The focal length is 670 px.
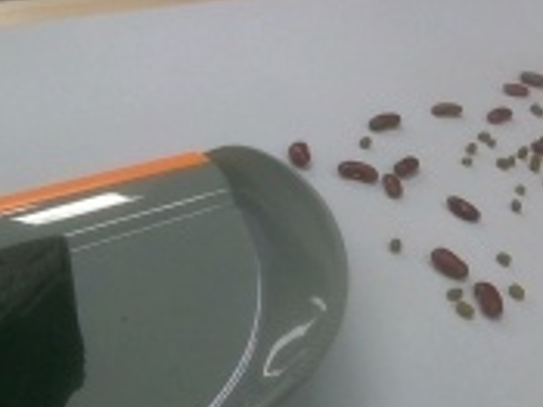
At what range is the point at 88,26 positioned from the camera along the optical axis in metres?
0.398

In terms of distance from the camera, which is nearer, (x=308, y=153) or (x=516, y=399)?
(x=516, y=399)

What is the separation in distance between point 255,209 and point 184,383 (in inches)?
3.15

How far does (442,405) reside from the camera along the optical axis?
18.6 centimetres

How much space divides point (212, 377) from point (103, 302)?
0.044 m

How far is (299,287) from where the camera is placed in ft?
0.729

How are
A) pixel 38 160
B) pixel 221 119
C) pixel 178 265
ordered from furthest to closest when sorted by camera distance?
pixel 221 119 > pixel 38 160 > pixel 178 265

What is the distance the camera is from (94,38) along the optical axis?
0.381 m

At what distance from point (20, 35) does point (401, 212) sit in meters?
0.240

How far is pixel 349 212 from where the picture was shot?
0.261 metres

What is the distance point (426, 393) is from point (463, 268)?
60mm

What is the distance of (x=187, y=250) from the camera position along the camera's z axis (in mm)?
232

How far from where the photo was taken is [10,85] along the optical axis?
0.328m

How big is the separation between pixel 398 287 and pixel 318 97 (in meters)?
0.144

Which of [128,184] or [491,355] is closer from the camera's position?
[491,355]

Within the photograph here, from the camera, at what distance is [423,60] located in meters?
0.397

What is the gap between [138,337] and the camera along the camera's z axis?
0.198 m

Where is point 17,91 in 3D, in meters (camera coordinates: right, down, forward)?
(-0.117, -0.052, 0.322)

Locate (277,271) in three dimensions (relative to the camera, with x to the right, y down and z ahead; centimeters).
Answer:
(0.3, 2.3, 22.8)

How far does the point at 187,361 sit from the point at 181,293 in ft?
0.094

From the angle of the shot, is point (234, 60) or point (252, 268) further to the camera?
point (234, 60)

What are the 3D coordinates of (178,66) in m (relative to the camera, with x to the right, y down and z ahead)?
(-0.048, -0.072, 0.359)

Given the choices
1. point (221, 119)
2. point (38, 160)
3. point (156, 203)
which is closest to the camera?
point (156, 203)
